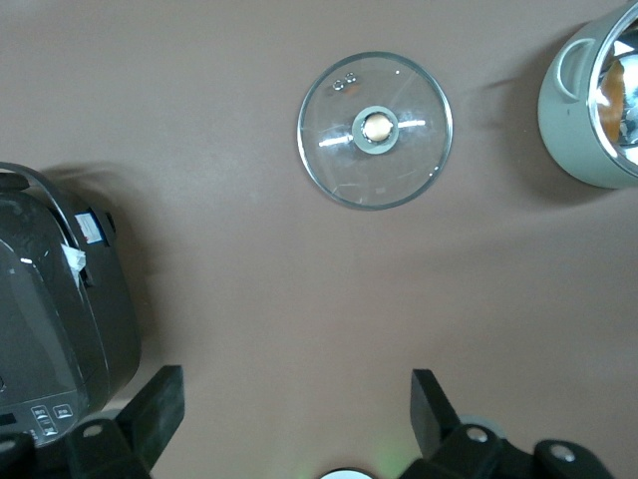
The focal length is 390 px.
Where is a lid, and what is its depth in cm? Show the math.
Position in the image: (375, 125)
Endpoints: (305, 165), (444, 95)
Span in pixels = sqrt((444 - 305)**2 + (165 - 95)**2) = 156 px
True span ~ 24.1 cm
Distance from the camera = focal length * true span / span in pixels = 390 * 24.1 / 156 = 60.2 cm
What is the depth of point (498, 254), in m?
0.632
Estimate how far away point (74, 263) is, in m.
0.501
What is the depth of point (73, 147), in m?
0.625
